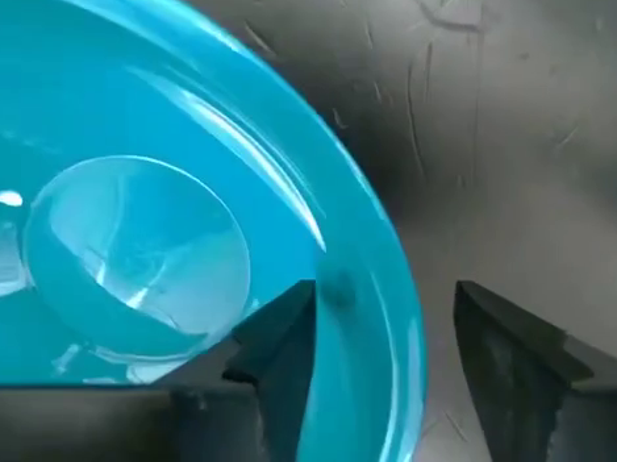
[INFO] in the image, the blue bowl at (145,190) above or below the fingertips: Above
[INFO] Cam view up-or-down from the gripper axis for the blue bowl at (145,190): Up
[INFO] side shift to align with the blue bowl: 7 cm to the left
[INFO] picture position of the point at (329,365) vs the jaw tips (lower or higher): Lower
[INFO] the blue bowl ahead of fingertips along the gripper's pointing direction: 2 cm
